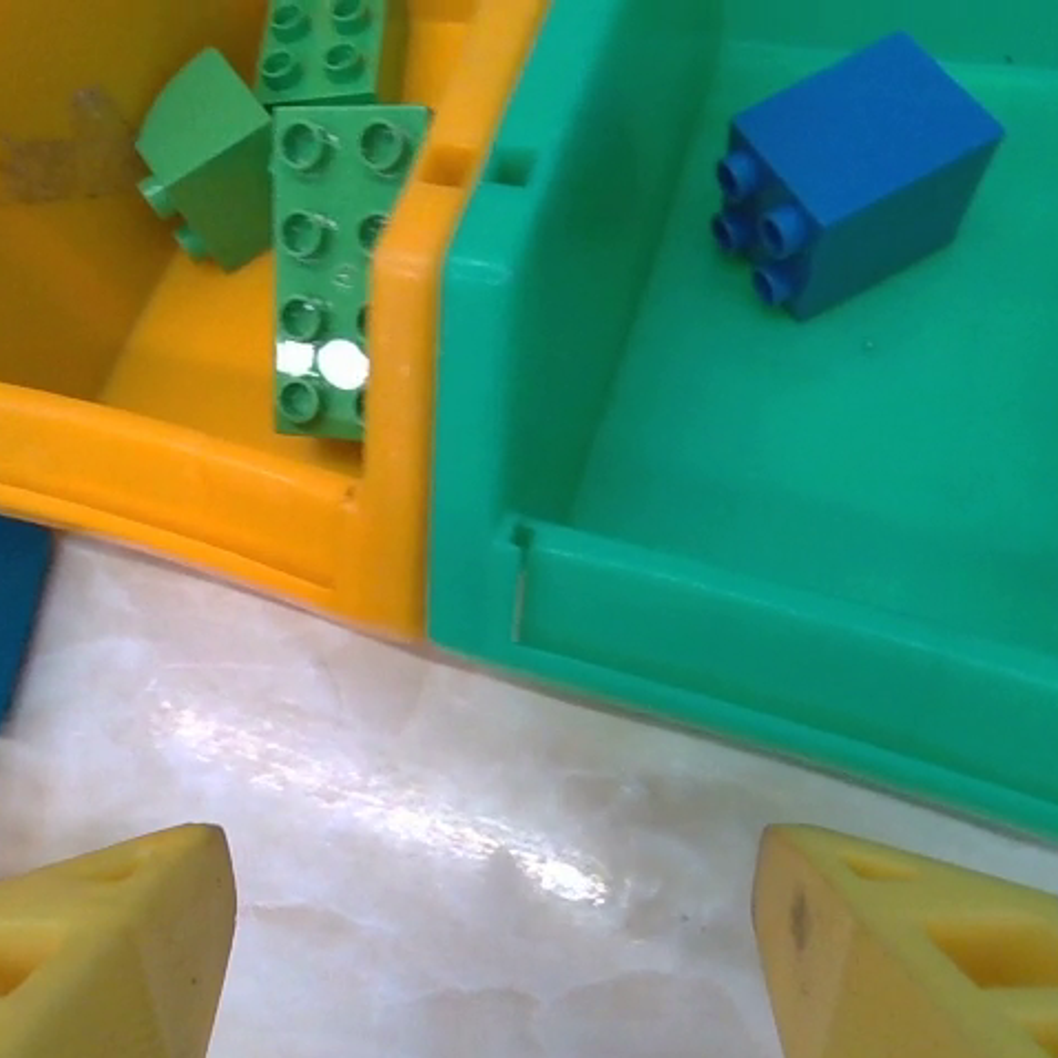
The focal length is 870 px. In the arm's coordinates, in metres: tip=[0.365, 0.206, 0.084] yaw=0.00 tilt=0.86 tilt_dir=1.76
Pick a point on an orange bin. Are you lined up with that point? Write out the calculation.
Orange bin: pixel (69, 375)
Spot straight below the gripper: (577, 882)
Error right in the picture ≈ -0.111 m
Error up in the picture ≈ 0.111 m
Picture right, in the arm's axes = (cos(yaw), sin(yaw)) = (cos(0.00), sin(0.00)) = (1.000, 0.000)
Picture up, in the arm's axes = (-sin(yaw), cos(yaw)) = (0.000, 1.000)
Move = error right × picture right + error up × picture up = -0.111 × (1.000, 0.000) + 0.111 × (0.000, 1.000) = (-0.111, 0.111) m
New position = tip + move = (0.365, 0.206) + (-0.111, 0.111) = (0.254, 0.317) m
Length of the move = √((-0.111)² + 0.111²) = 0.157 m
Lined up (within 0.02 m)? 0.157 ≥ 0.02, so no
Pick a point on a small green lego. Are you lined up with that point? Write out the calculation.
Small green lego: pixel (206, 133)
Spot straight below the gripper: (577, 882)
Error right in the picture ≈ -0.071 m
Error up in the picture ≈ 0.156 m
Picture right, in the arm's axes = (cos(yaw), sin(yaw)) = (cos(0.00), sin(0.00)) = (1.000, 0.000)
Picture up, in the arm's axes = (-sin(yaw), cos(yaw)) = (0.000, 1.000)
Move = error right × picture right + error up × picture up = -0.071 × (1.000, 0.000) + 0.156 × (0.000, 1.000) = (-0.071, 0.156) m
New position = tip + move = (0.365, 0.206) + (-0.071, 0.156) = (0.294, 0.362) m
Length of the move = √((-0.071)² + 0.156²) = 0.171 m
Lined up (within 0.02 m)? 0.171 ≥ 0.02, so no
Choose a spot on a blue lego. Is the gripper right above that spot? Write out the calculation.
Blue lego: pixel (851, 175)
Spot straight below the gripper: (577, 882)
Error right in the picture ≈ 0.061 m
Error up in the picture ≈ 0.120 m
Picture right, in the arm's axes = (cos(yaw), sin(yaw)) = (cos(0.00), sin(0.00)) = (1.000, 0.000)
Picture up, in the arm's axes = (-sin(yaw), cos(yaw)) = (0.000, 1.000)
Move = error right × picture right + error up × picture up = 0.061 × (1.000, 0.000) + 0.120 × (0.000, 1.000) = (0.061, 0.120) m
New position = tip + move = (0.365, 0.206) + (0.061, 0.120) = (0.426, 0.326) m
Length of the move = √(0.061² + 0.120²) = 0.135 m
Lined up (within 0.02 m)? 0.135 ≥ 0.02, so no
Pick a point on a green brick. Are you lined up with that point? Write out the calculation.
Green brick: pixel (328, 49)
Spot straight below the gripper: (577, 882)
Error right in the picture ≈ -0.048 m
Error up in the picture ≈ 0.188 m
Picture right, in the arm's axes = (cos(yaw), sin(yaw)) = (cos(0.00), sin(0.00)) = (1.000, 0.000)
Picture up, in the arm's axes = (-sin(yaw), cos(yaw)) = (0.000, 1.000)
Move = error right × picture right + error up × picture up = -0.048 × (1.000, 0.000) + 0.188 × (0.000, 1.000) = (-0.048, 0.188) m
New position = tip + move = (0.365, 0.206) + (-0.048, 0.188) = (0.317, 0.394) m
Length of the move = √((-0.048)² + 0.188²) = 0.194 m
Lined up (within 0.02 m)? 0.194 ≥ 0.02, so no
